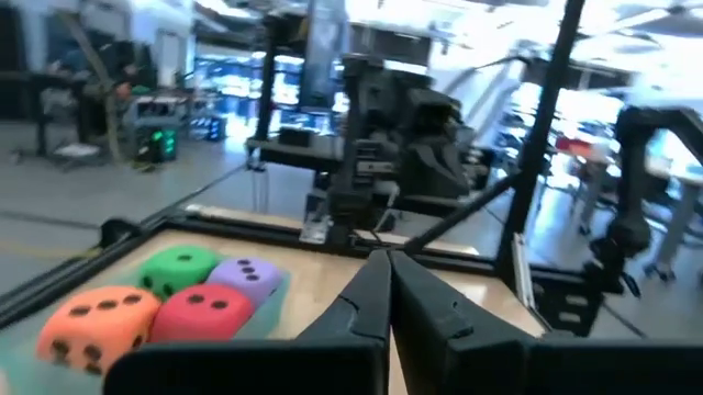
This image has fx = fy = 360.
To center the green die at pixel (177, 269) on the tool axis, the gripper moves 0.23 metres left and 0.17 metres down.
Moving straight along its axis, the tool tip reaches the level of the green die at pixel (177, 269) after 0.28 metres.
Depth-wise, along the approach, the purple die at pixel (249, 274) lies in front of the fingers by 0.29 metres.
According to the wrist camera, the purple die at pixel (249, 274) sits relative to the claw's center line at 0.18 metres down.
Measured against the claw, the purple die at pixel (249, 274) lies left.
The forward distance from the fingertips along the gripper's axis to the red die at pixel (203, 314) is 0.20 metres.
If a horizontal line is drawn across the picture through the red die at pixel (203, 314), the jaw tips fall above it.
